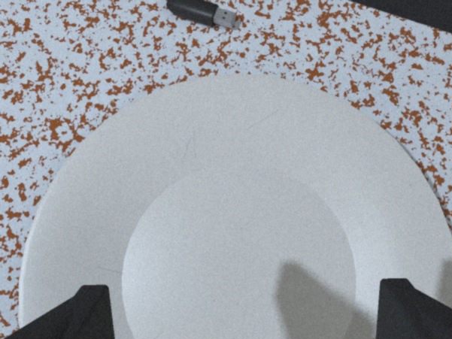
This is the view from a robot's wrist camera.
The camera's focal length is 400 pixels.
What does the arm have to do, in the gripper's frame, to bring its fingertips to the plug?

The fingertips need to go 25 mm to the left, 100 mm up and 171 mm forward.

Determine the displacement, expressed in the gripper frame, that brings the fingertips to pixel column 252, row 3.

It needs 7 mm to the right, 107 mm up and 187 mm forward.

How should the jaws travel relative to themselves to get to pixel column 31, row 14?

Shift 138 mm to the left, 100 mm up and 186 mm forward.

Along the approach direction, how far is the plate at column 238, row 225 past the fingertips?

119 mm from the fingertips.

